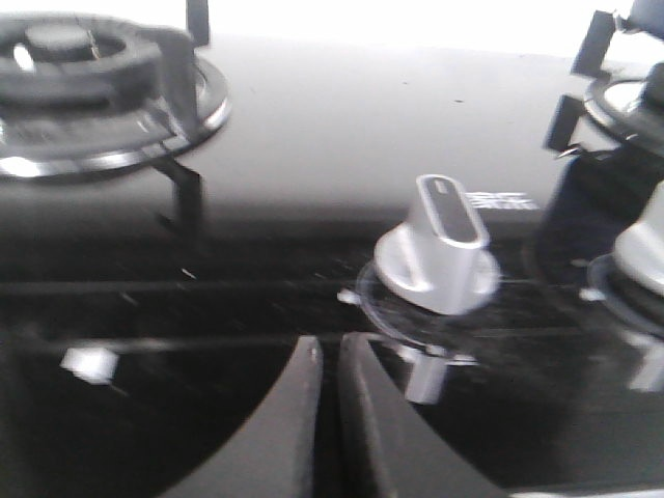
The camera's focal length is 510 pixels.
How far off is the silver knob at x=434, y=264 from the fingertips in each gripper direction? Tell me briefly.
To get to the silver knob at x=434, y=264: 35mm to the right, 2mm up and 56mm forward.
